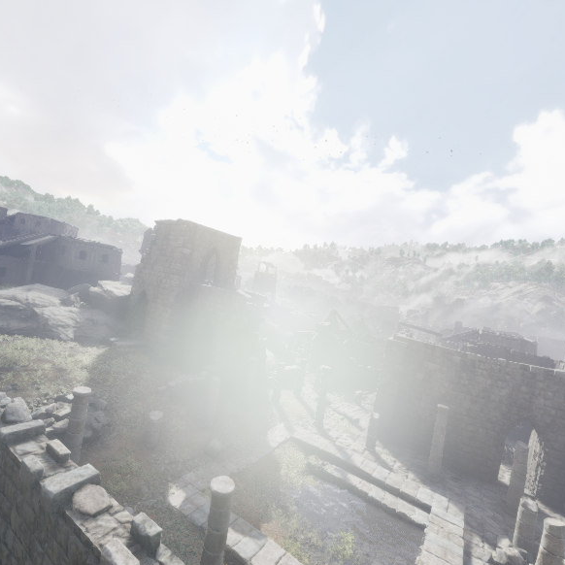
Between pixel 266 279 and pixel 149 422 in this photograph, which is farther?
pixel 266 279

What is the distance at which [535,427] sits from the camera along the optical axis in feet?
57.1

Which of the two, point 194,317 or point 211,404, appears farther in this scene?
point 194,317

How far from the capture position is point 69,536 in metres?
4.96

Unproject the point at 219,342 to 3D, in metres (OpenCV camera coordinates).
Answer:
(-4.33, 4.11, 21.21)

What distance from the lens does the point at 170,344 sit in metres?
23.1

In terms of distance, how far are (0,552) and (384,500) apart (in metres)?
14.4

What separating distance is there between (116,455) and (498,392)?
65.7 ft

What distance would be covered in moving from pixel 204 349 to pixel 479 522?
19.9m

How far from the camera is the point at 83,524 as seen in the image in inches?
194

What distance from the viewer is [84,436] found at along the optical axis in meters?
12.6

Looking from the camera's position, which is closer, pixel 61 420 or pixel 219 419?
pixel 61 420

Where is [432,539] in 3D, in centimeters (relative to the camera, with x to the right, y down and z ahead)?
(565, 973, 1200)

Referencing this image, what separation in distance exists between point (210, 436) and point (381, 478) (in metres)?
8.76

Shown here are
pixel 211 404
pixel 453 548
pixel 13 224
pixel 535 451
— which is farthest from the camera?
pixel 13 224

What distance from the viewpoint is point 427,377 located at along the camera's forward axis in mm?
20197

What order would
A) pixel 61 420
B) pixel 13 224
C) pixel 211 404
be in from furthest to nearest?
pixel 13 224 → pixel 211 404 → pixel 61 420

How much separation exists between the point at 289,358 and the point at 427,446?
22.6 meters

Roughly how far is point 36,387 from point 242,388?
490 inches

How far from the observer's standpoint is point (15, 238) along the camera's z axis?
33.7 meters

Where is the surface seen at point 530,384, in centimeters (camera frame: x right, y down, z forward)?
(1368, 568, 1759)

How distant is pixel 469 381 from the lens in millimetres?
19076

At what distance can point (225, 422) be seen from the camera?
17.6 meters
